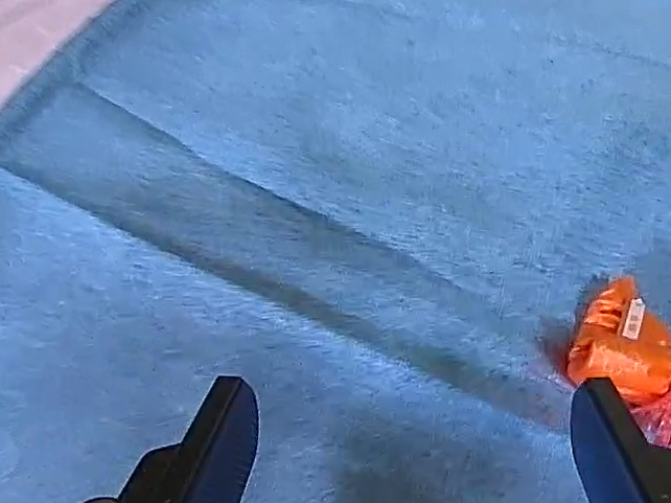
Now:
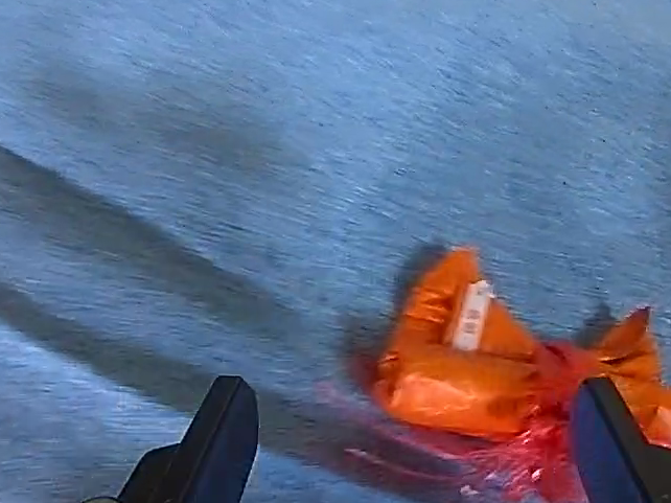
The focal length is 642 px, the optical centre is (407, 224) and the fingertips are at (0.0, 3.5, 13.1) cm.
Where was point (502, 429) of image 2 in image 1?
[658, 390]
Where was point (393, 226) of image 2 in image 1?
[574, 262]
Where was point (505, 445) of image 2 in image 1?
[660, 401]
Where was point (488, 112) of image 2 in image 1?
[636, 184]
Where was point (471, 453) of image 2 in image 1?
[632, 416]
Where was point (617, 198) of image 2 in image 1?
out of view
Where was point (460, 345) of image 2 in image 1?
[627, 337]
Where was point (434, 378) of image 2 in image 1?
[613, 350]
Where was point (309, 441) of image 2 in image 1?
[523, 404]
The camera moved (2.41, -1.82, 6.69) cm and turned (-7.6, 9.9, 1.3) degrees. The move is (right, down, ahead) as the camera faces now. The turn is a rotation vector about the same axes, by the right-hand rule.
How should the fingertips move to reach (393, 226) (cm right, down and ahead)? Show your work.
Match in image 1: (574, 262)
Lens distortion: too large to triangulate
Depth by eye ≈ 16.2 cm
Right of the camera = (x - centre x) · depth / focal length = (393 - 407) · 16.2 / 642 = -0.4 cm
Down from the camera = (y - centre y) · depth / focal length = (226 - 224) · 16.2 / 642 = 0.1 cm
From the fingertips = (right, down, depth) - fingertips = (-0.4, 0.1, 16.2) - (0.0, 3.5, 13.1) = (-0.4, -3.4, 3.1) cm
Is that point where the fingertips would close? no
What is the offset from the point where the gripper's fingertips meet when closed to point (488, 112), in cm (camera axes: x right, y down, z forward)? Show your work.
Match in image 1: (636, 184)
Lens distortion: too large to triangulate
Depth by eye ≈ 18.7 cm
Right of the camera = (x - centre x) · depth / focal length = (488 - 407) · 18.7 / 642 = 2.4 cm
Down from the camera = (y - centre y) · depth / focal length = (112 - 224) · 18.7 / 642 = -3.3 cm
From the fingertips = (right, down, depth) - fingertips = (2.4, -3.3, 18.7) - (0.0, 3.5, 13.1) = (2.4, -6.8, 5.6) cm
Is that point where the fingertips would close? no
